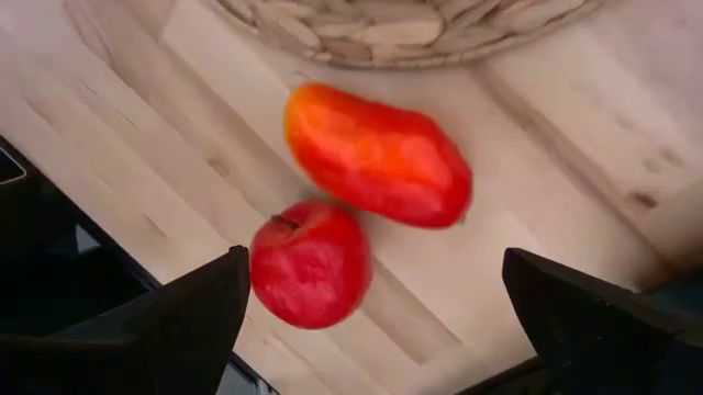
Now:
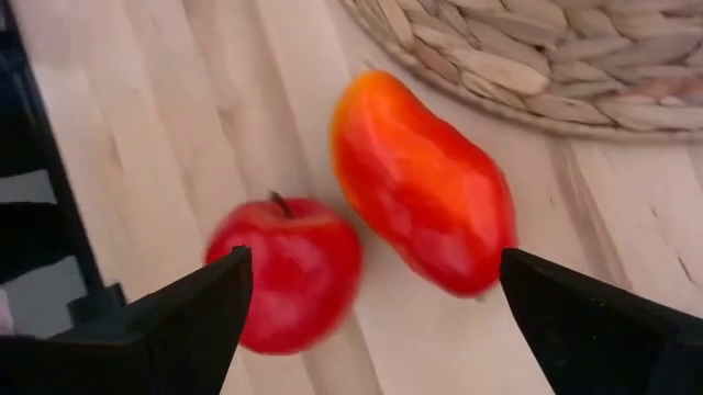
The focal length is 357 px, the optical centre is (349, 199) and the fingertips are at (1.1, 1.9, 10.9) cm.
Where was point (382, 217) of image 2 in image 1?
[359, 198]
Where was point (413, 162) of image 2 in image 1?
[362, 150]
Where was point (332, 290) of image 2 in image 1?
[348, 264]
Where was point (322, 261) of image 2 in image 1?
[332, 248]
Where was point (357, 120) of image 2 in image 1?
[306, 133]
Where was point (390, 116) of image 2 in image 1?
[329, 120]
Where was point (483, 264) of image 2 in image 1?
[447, 199]
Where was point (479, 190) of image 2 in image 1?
[421, 149]
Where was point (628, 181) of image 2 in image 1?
[546, 72]
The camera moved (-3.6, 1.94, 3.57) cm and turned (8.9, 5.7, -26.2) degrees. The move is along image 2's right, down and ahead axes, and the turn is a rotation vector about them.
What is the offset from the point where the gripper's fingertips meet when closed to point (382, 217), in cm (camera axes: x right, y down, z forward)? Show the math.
Match in image 1: (359, 198)
Lens distortion: small
With the camera's turn undone = (359, 198) rotated by (-8.9, -5.7, 26.2) degrees = (311, 249)
Disparity in x = 311 - 382 = -71 px
Pixels from centre = 311 - 349 = -38 px
Depth = (focal length * move right - pixels from centre * move ahead) / disparity = (357 * (-3.6) - (-38) * 3.57) / (-71) = (-1285.2 - (-135.66)) / (-71) = -1149.54 / (-71) = 16.2 cm
Right of the camera = (x - centre x) * depth / focal length = (382 - 349) * 16.2 / 357 = 1.5 cm
Down from the camera = (y - centre y) * depth / focal length = (217 - 199) * 16.2 / 357 = 0.8 cm
From the fingertips = (right, down, depth) - fingertips = (1.5, 0.8, 16.2) - (1.1, 1.9, 10.9) = (0.4, -1.1, 5.3) cm
Between the fingers? no
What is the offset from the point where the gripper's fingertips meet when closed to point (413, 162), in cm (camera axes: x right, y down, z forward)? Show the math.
Match in image 1: (362, 150)
Lens distortion: small
With the camera's turn undone = (362, 150) rotated by (-8.9, -5.7, 26.2) degrees = (335, 207)
Disparity in x = 335 - 413 = -78 px
Pixels from centre = 335 - 349 = -14 px
Depth = (focal length * move right - pixels from centre * move ahead) / disparity = (357 * (-3.6) - (-14) * 3.57) / (-78) = (-1285.2 - (-49.98)) / (-78) = -1235.22 / (-78) = 15.8 cm
Right of the camera = (x - centre x) * depth / focal length = (413 - 349) * 15.8 / 357 = 2.8 cm
Down from the camera = (y - centre y) * depth / focal length = (162 - 199) * 15.8 / 357 = -1.6 cm
From the fingertips = (right, down, depth) - fingertips = (2.8, -1.6, 15.8) - (1.1, 1.9, 10.9) = (1.7, -3.5, 4.9) cm
Between the fingers? no
